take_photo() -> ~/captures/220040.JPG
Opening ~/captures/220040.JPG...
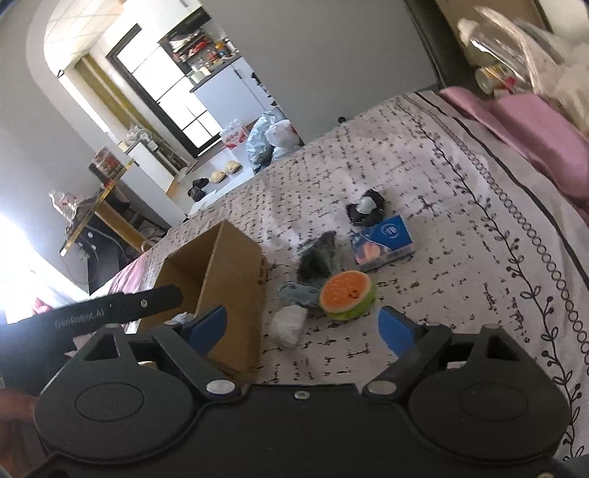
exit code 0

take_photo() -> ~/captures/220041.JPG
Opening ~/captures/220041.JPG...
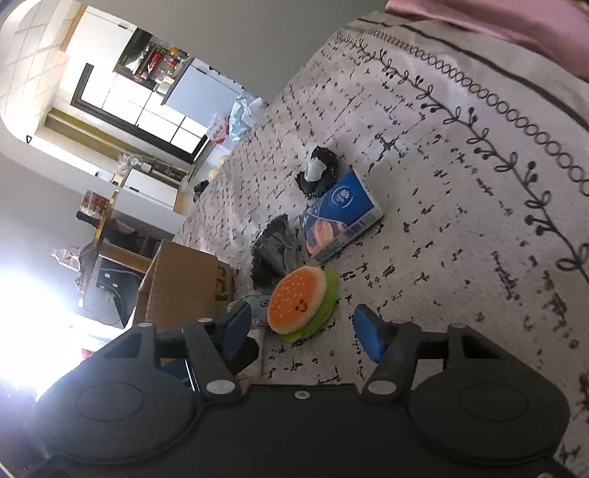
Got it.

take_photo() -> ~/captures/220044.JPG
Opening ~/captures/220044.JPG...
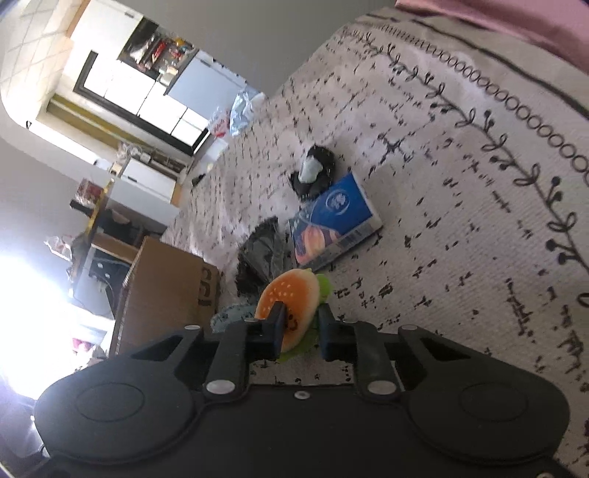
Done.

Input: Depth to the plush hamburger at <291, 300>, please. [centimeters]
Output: The range from the camera to the plush hamburger at <291, 300> is 13.7 cm.
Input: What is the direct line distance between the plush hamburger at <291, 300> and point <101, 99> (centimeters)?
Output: Going straight from the plush hamburger at <291, 300> to point <101, 99> covers 362.1 cm.
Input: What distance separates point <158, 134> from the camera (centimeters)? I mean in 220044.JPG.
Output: From the lens, point <158, 134> is about 283.1 cm away.
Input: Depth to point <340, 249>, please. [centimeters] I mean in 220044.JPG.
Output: The camera sees point <340, 249> at a depth of 19.4 cm.
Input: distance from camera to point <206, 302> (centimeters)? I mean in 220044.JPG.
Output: The scene depth at point <206, 302> is 28.2 cm.
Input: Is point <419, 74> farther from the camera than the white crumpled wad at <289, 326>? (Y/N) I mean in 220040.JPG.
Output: Y
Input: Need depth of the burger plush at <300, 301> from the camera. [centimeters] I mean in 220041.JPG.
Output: Along the camera's viewing axis, the burger plush at <300, 301> is 19.6 cm out.
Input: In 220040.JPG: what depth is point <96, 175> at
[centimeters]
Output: Point <96, 175> is at a depth of 85.5 cm.
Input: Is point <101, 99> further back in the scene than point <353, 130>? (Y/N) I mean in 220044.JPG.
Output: Y
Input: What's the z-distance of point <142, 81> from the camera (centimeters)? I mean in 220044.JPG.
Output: The camera is separated from point <142, 81> by 231.3 cm.
